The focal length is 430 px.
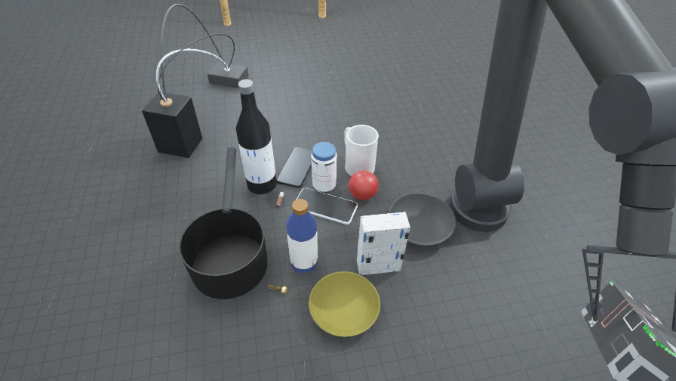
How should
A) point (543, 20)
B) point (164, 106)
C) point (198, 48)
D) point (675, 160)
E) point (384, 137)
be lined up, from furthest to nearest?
point (198, 48)
point (384, 137)
point (164, 106)
point (543, 20)
point (675, 160)

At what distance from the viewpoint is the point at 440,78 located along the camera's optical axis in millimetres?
1463

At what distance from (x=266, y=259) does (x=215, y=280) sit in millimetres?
134

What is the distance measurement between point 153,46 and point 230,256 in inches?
39.82

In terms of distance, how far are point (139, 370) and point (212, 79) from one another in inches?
36.34

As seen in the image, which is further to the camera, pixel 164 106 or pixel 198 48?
pixel 198 48

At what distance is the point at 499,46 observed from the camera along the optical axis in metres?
0.808

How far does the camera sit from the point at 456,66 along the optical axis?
4.988 feet

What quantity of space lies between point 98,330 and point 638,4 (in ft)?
7.664

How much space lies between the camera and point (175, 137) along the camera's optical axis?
44.41 inches

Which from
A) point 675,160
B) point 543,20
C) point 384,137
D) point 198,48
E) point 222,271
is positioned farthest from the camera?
point 198,48

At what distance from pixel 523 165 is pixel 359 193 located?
483 millimetres

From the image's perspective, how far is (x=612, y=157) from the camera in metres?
1.209

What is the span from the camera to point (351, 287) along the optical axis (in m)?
0.908

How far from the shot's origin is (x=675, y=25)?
175.8cm

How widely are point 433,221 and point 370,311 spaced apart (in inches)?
11.50

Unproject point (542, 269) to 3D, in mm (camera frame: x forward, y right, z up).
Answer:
(955, 452, -175)

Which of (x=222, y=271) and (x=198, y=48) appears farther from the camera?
(x=198, y=48)

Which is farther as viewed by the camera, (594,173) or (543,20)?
(594,173)

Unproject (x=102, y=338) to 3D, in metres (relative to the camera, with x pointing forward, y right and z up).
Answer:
(0.833, -0.454, -0.285)

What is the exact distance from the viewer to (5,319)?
0.856 m

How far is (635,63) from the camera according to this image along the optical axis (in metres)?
0.571

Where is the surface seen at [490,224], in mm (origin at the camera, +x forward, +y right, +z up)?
(999, 352, -78)
